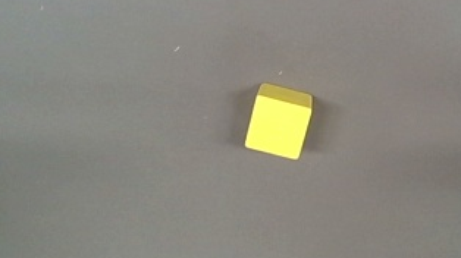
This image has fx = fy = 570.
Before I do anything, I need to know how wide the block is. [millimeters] approx. 51mm
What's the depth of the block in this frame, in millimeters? approx. 499mm
